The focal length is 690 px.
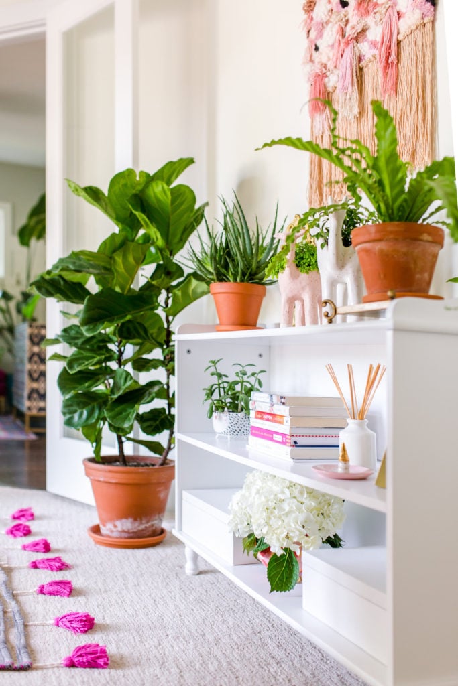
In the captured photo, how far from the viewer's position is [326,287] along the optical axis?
1626 millimetres

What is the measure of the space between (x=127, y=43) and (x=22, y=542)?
2.02m

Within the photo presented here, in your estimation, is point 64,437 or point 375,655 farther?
point 64,437

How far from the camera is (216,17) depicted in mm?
2934

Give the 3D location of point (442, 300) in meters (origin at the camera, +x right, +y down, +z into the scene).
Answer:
(0.37, -0.07, 1.18)

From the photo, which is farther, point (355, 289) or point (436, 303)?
point (355, 289)

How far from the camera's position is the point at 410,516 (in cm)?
113

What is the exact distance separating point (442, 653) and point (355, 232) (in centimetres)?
77

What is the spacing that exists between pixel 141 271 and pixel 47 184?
0.84 metres

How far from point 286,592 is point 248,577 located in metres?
0.15

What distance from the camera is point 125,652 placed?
5.08 feet

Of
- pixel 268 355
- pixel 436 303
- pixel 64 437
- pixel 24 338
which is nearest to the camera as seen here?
pixel 436 303

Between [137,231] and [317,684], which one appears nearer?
[317,684]

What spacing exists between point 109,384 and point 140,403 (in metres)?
0.38

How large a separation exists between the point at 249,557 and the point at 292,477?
0.45 m

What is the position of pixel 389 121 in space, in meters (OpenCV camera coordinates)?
(0.27, -0.38, 1.17)

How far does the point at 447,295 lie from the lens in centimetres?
155

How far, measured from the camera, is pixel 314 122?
2049mm

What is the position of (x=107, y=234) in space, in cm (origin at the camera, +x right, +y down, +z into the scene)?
(-55, -49, 312)

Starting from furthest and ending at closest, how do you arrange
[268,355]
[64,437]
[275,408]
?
[64,437] → [268,355] → [275,408]

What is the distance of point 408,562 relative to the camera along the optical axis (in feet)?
3.70

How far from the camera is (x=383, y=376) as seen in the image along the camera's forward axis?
1.77m

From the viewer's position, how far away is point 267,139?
2.47m
